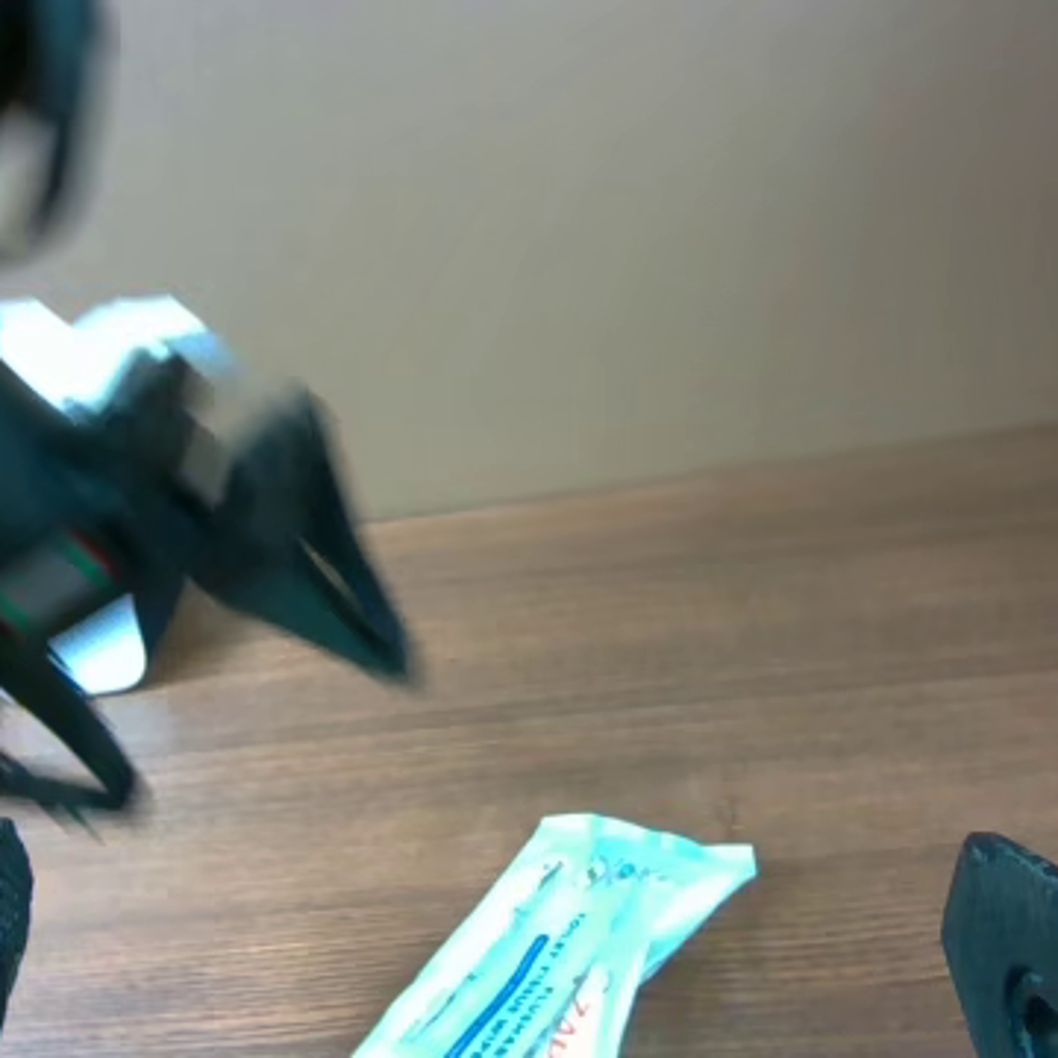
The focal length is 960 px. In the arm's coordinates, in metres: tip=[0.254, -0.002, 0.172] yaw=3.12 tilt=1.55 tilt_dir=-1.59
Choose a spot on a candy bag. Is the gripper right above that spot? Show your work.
Candy bag: pixel (609, 886)
Where the gripper would land: below the picture
Gap right in the picture ≈ 0.013 m
Gap up in the picture ≈ 0.143 m
Picture right, in the arm's axes = (cos(yaw), sin(yaw)) = (cos(3.12), sin(3.12)) = (-1.000, 0.022)
Picture up, in the arm's axes = (-sin(yaw), cos(yaw)) = (-0.022, -1.000)
Move = gap right × picture right + gap up × picture up = 0.013 × (-1.000, 0.022) + 0.143 × (-0.022, -1.000) = (-0.016, -0.143) m
Goal = tip + move = (0.254, -0.002) + (-0.016, -0.143) = (0.238, -0.145) m
Length of the move = √((-0.016)² + (-0.143)²) = 0.144 m
Lined up (within 0.02 m)? 0.144 ≥ 0.02, so no
